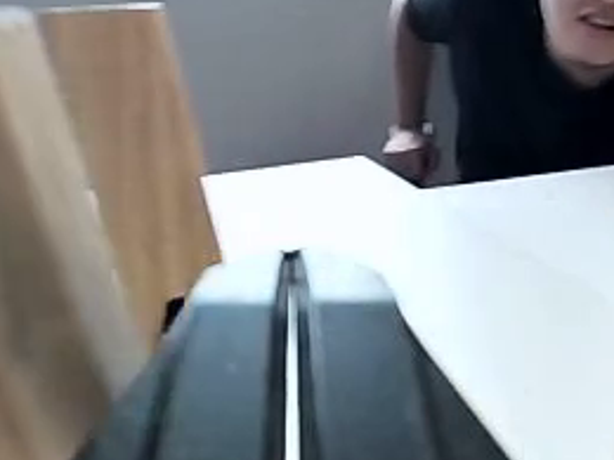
At what distance from the camera does pixel (322, 192) appear, in inches? Digits only. -> 31.3
what depth is pixel (367, 208) at
Give it in inches. Digits only. -> 29.2
I'd like to know the distance between pixel (471, 439) and pixel (345, 187). Give it in inches. Digits only. -> 29.6
Okay, how far behind pixel (246, 272) does pixel (345, 187) sit, in inches? Digits only. -> 28.7
In this picture, how far from the camera is pixel (471, 439), in inches? Digits only. -> 2.6
